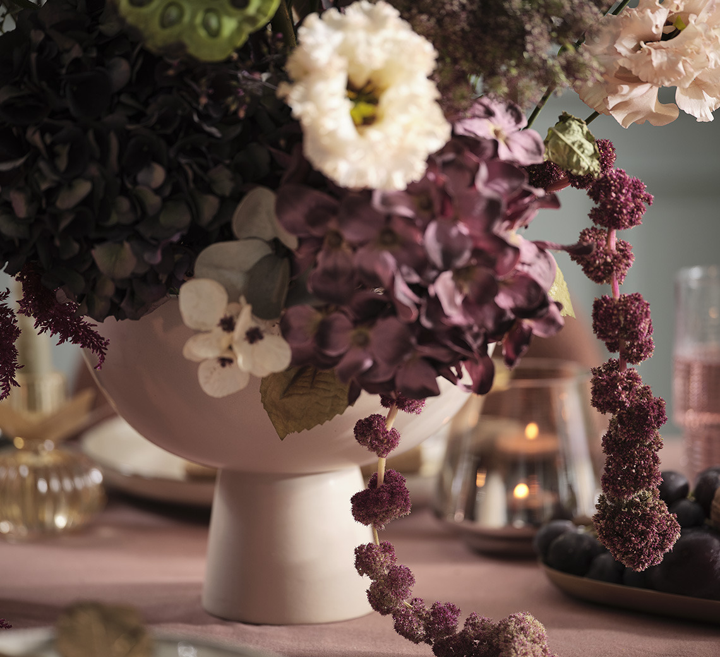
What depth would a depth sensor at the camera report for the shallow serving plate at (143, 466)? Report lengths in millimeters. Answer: About 1008 millimetres from the camera.
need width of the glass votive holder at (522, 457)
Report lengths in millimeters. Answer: Close to 118 millimetres.
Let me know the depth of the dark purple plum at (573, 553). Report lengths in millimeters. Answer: The dark purple plum at (573, 553) sits about 740 millimetres away.
